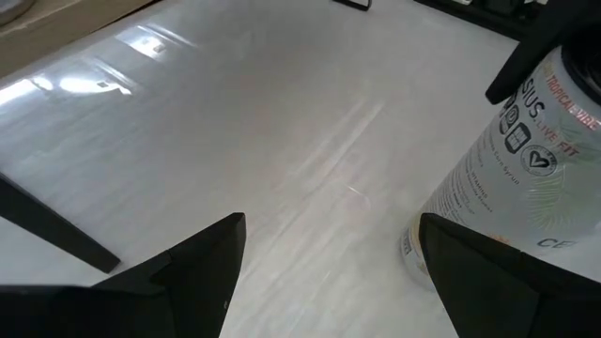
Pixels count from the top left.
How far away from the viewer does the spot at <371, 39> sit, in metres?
0.364 metres
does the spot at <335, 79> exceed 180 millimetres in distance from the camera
Yes
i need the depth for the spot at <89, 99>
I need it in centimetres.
28.8 centimetres
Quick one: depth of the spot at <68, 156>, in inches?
9.9 inches
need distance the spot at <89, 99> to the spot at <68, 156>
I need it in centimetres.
6.9 centimetres
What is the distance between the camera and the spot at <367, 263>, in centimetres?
21.4 centimetres
